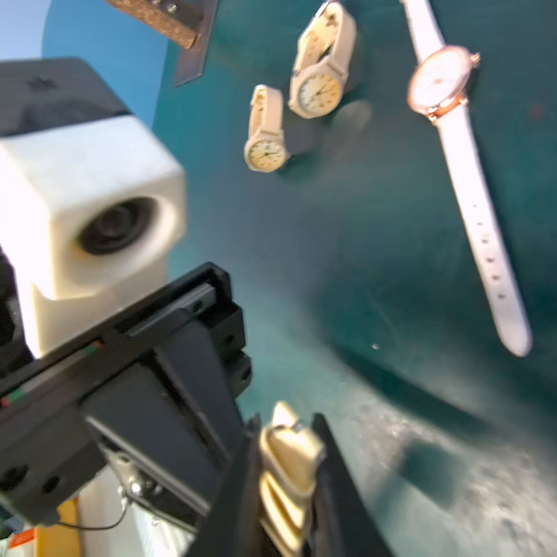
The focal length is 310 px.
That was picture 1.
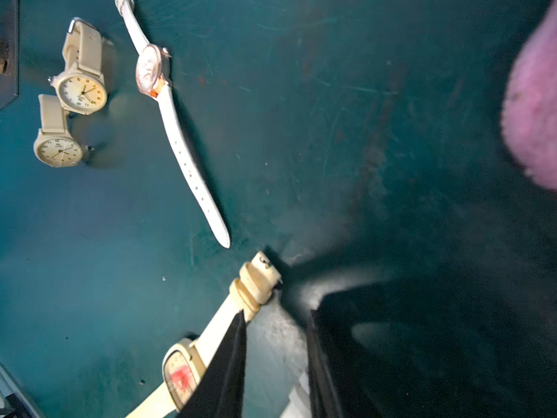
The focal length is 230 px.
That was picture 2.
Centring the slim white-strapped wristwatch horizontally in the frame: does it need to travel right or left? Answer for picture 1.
Left
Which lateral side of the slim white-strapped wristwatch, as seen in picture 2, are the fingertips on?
Right
